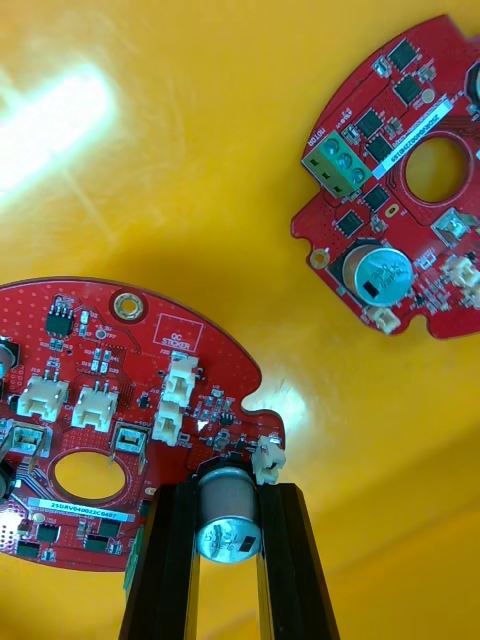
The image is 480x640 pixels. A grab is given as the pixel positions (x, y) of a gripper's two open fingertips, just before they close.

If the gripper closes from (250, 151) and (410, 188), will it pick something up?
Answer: Yes

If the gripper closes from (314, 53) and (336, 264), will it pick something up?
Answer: No

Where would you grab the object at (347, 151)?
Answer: [[293, 206], [373, 128]]

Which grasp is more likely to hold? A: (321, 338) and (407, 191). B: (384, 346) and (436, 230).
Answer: A

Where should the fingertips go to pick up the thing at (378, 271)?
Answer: [[338, 326], [399, 211]]

